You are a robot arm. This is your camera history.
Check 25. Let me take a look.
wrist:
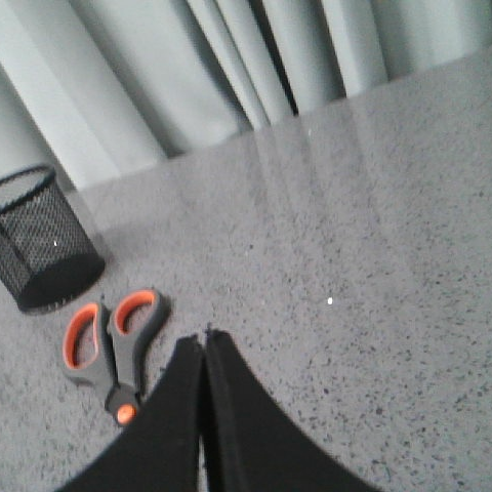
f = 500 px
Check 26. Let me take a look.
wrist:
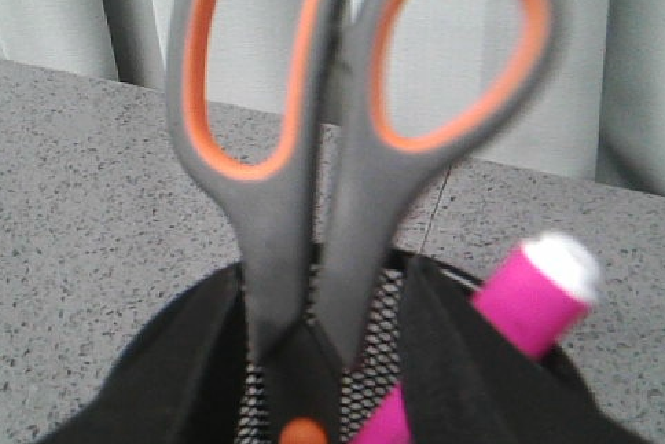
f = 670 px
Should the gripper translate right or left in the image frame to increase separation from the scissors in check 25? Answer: Right.
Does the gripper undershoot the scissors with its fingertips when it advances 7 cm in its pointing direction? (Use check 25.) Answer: Yep.
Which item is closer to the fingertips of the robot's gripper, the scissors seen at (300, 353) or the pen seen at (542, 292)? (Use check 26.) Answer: The scissors.
